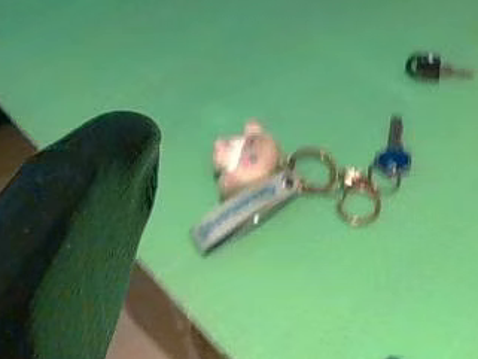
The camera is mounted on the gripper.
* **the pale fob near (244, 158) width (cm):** 3.6
